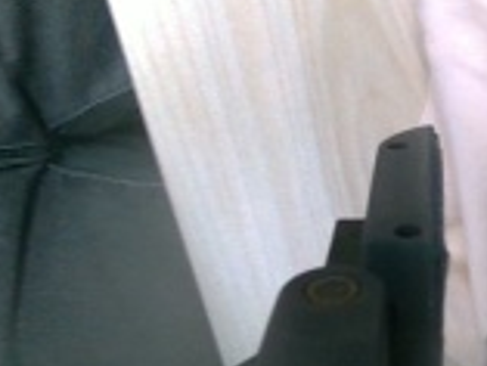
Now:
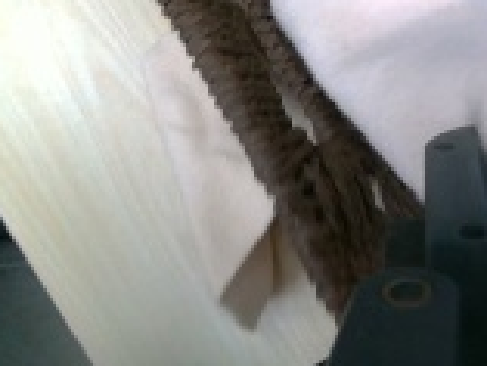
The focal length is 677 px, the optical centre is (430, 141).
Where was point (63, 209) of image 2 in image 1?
[234, 138]
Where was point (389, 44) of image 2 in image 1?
out of view
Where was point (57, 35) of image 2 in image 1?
out of view
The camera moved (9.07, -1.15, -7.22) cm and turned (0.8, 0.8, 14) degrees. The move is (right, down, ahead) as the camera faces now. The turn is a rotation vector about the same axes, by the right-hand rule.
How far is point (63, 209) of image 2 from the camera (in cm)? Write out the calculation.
Same point in image 1: (234, 138)
Lens distortion: small
Corrected for the turn = (234, 138) rotated by (-0.8, -0.8, -14) degrees = (230, 196)
Shift in x = 230 - 63 = 167 px
Pixels from centre = 230 - 430 = -200 px
Depth = (focal length * move right - pixels from centre * move ahead) / shift = (677 * 9.07 - (-200) * (-7.22)) / 167 = (6140.39 - 1444) / 167 = 4696.39 / 167 = 28.1 cm
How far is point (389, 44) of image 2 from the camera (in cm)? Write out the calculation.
Same point in image 1: out of view, so can't triangulate
Estimated depth ~ 15.0 cm
